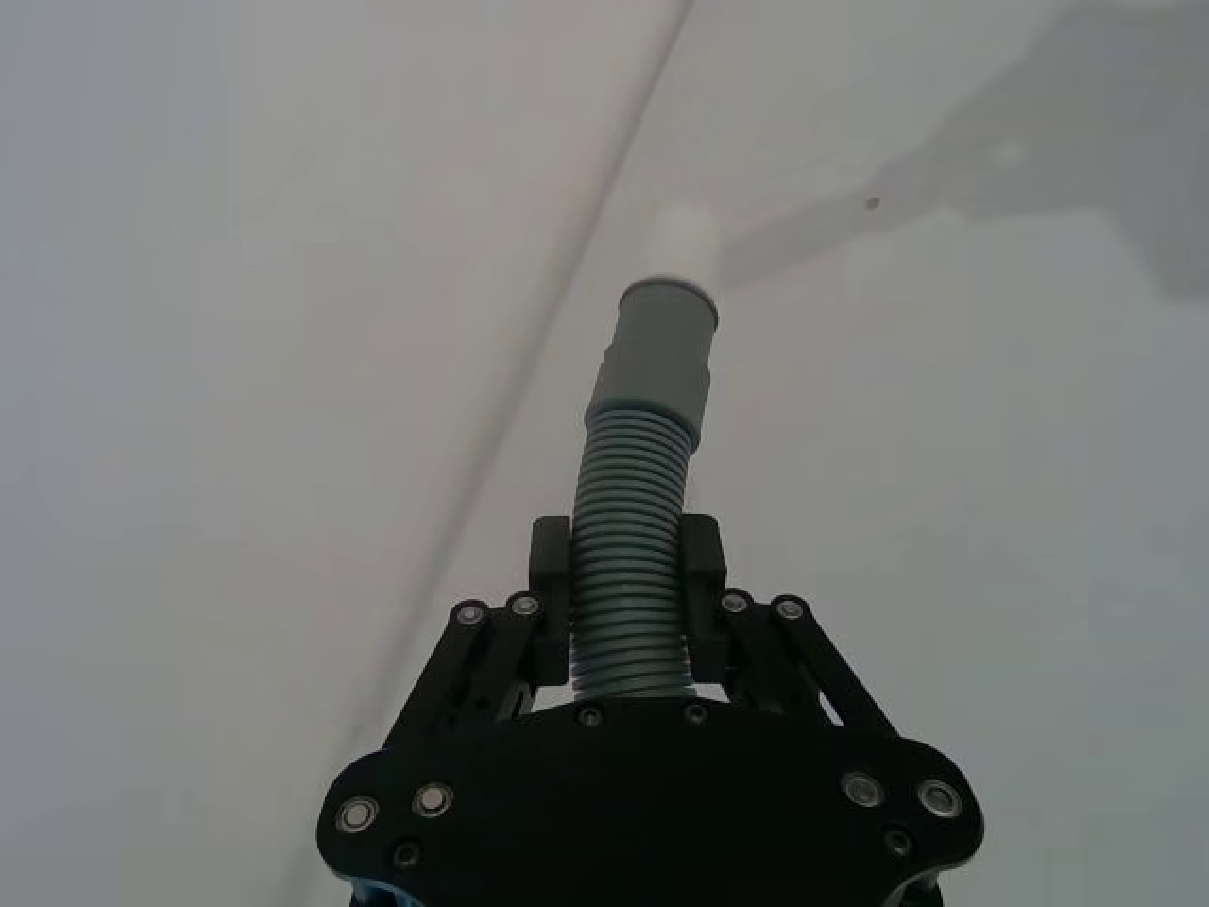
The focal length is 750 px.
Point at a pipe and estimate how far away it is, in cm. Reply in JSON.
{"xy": [633, 482], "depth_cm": 15.7}
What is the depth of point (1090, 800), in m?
0.17
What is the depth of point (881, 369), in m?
0.25
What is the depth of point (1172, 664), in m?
0.18
